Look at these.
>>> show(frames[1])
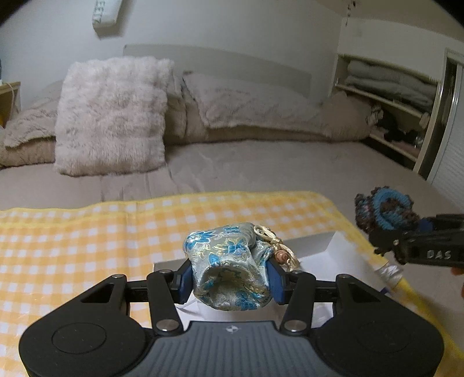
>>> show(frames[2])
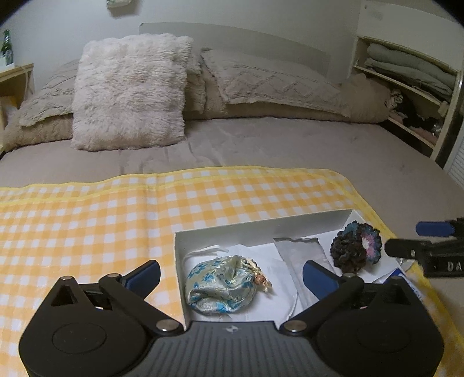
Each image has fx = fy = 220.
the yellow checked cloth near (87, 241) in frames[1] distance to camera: 322 millimetres
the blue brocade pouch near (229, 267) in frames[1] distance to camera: 121 millimetres
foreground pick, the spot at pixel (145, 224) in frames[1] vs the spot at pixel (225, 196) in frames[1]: the spot at pixel (145, 224) in frames[1]
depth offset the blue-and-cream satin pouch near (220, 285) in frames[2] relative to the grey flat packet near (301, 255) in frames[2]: -87 millimetres
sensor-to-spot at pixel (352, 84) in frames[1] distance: 1180 millimetres
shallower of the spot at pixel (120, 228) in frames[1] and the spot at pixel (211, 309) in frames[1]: the spot at pixel (211, 309) in frames[1]
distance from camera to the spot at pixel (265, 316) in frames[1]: 253 millimetres
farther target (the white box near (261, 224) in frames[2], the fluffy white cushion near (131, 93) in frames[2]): the fluffy white cushion
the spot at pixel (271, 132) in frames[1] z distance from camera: 872 millimetres
